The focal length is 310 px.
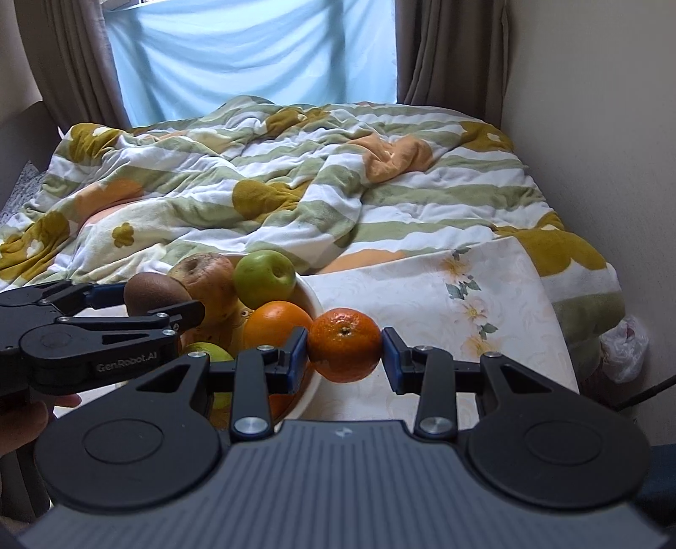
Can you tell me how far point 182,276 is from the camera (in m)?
0.240

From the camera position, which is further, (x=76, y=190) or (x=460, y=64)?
(x=460, y=64)

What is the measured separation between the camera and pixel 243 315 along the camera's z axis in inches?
11.14

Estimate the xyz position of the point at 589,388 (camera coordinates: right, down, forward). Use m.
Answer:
(0.579, 0.302, 0.519)

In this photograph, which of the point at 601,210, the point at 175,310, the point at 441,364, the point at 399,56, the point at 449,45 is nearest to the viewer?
the point at 441,364

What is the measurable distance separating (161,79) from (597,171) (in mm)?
1724

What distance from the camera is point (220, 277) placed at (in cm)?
24.6

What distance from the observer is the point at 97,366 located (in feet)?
0.319

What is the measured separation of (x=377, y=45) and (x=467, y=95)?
0.438 metres

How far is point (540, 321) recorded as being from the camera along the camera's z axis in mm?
255

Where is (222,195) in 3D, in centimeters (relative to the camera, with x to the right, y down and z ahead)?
(-26.8, -14.4, 66.1)

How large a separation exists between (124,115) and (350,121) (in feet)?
3.550

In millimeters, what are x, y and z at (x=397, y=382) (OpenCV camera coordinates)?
(18, 40, 95)

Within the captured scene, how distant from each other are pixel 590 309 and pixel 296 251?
1.636 ft

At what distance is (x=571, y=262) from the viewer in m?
0.413

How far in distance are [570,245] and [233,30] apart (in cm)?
140.6

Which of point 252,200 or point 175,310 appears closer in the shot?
point 175,310

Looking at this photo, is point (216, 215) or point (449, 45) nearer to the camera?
point (216, 215)

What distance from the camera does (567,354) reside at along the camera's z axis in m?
0.225

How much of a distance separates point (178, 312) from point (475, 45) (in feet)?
4.346

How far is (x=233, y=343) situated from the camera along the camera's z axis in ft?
0.864

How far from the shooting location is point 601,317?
0.378 m

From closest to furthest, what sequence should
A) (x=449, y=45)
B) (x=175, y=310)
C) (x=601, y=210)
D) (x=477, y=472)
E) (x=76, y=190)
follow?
(x=477, y=472)
(x=175, y=310)
(x=601, y=210)
(x=76, y=190)
(x=449, y=45)
